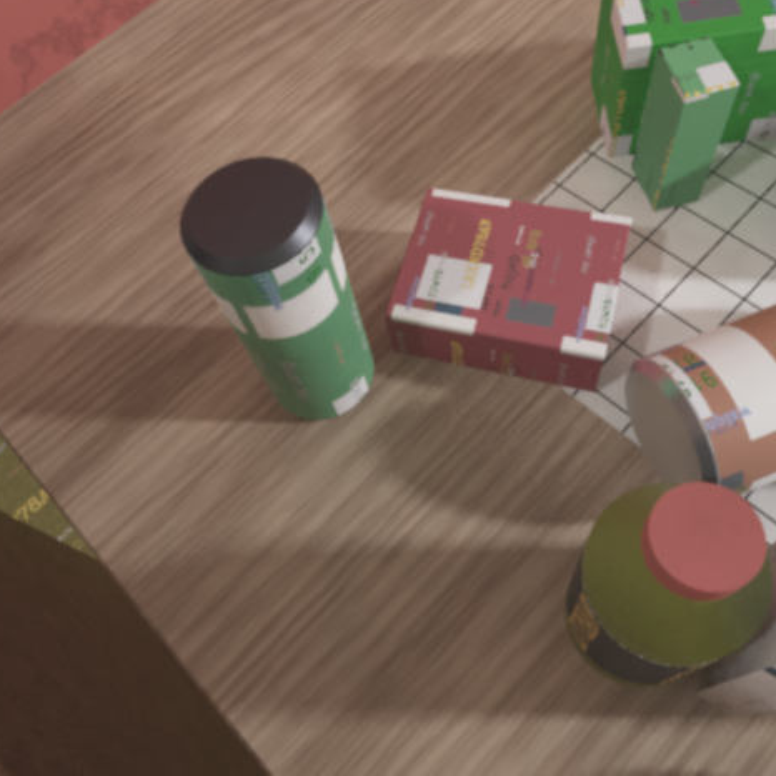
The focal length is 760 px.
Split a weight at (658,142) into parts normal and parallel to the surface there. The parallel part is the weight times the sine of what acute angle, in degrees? 90
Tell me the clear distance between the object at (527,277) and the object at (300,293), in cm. 1.1
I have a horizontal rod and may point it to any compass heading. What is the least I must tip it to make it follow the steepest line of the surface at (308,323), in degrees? 90
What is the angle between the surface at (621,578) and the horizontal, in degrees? 59
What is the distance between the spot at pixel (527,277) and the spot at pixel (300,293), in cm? 12.3
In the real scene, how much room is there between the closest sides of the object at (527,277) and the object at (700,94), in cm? 3.5
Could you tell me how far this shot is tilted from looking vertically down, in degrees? 27
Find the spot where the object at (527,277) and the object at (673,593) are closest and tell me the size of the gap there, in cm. 7.4
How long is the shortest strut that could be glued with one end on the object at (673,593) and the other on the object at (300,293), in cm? 12.7
